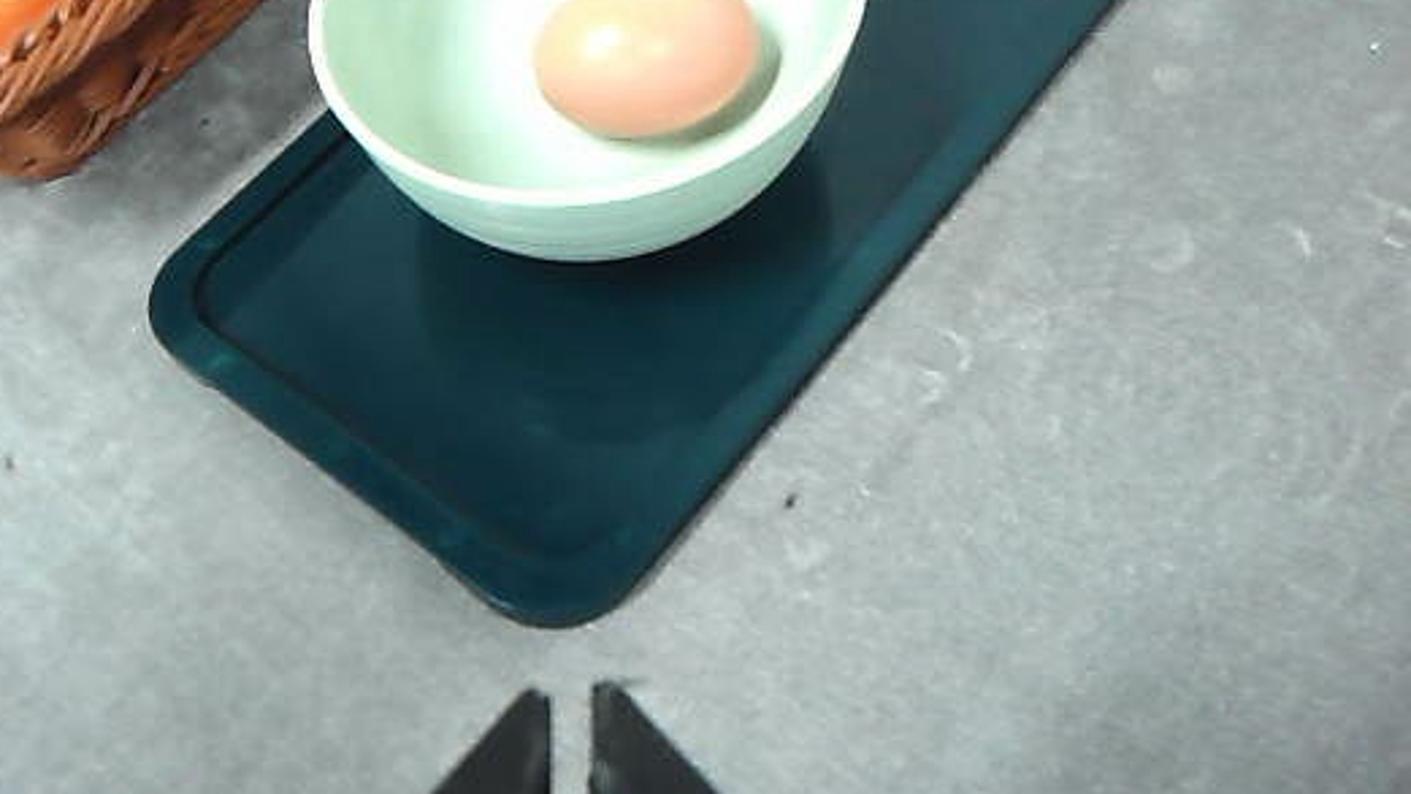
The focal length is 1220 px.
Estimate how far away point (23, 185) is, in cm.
37.4
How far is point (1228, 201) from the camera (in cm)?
31.5
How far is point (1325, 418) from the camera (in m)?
0.286
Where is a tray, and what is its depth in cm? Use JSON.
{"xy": [540, 415], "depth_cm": 31.0}
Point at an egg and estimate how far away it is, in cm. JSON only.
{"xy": [648, 50], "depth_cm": 31.2}
